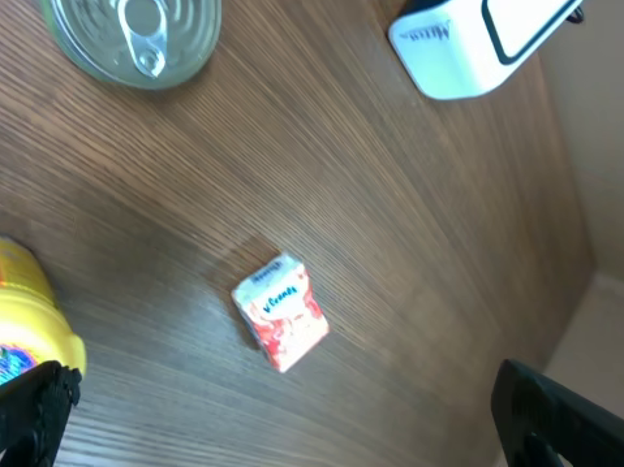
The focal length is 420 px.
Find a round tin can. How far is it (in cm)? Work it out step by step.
Location: (141, 42)
Opposite edges: (59, 44), (215, 44)
Span in pixels = 215 - 59 = 156 px
Real span: about 6.9 cm
Distance = focal length * real span / span in pixels = 420 * 6.9 / 156 = 18.6 cm
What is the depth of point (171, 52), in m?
0.197
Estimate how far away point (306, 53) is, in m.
0.281
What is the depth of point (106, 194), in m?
0.228
